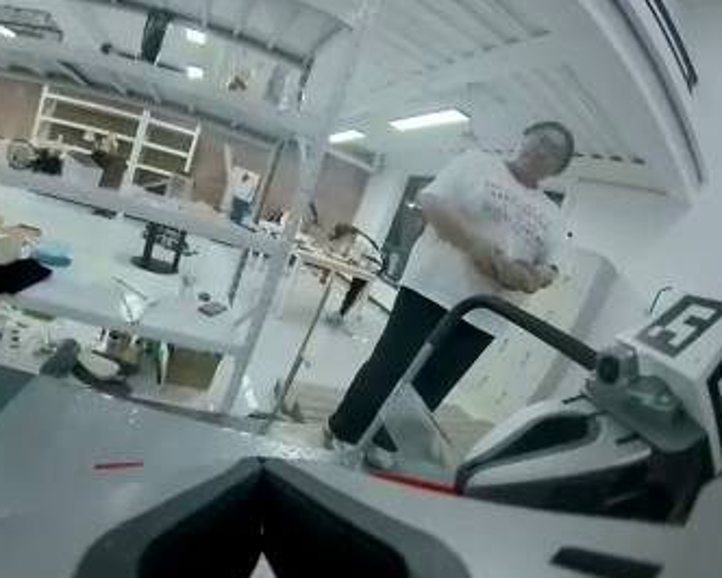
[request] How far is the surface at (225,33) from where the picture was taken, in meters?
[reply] 1.214 meters.
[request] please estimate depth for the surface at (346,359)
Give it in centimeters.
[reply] 319.6 centimeters.
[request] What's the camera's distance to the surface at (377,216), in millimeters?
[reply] 5890 millimeters.
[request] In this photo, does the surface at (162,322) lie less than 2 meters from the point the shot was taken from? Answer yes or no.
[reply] Yes.
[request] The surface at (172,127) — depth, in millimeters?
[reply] 4658 millimeters.
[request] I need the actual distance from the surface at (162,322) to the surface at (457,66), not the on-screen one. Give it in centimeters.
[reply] 305.4 centimeters.
